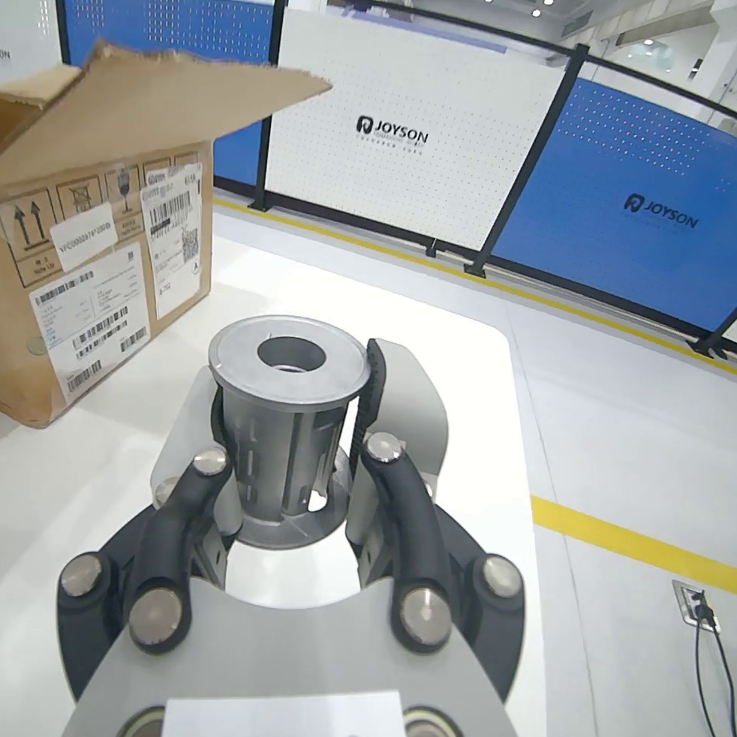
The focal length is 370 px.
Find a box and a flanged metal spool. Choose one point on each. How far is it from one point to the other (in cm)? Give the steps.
Box: pixel (0, 254), depth ~ 18.3 cm
Flanged metal spool: pixel (290, 376), depth ~ 9.6 cm
Offset in the image plane ~ 16.8 cm
Depth offset = 18.3 - 9.6 = 8.7 cm
Total distance = sqrt(offset in the image plane**2 + depth offset**2) = sqrt(16.8**2 + 8.7**2) = 18.9 cm
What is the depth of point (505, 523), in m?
0.248
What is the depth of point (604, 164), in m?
1.915
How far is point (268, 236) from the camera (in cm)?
209.6
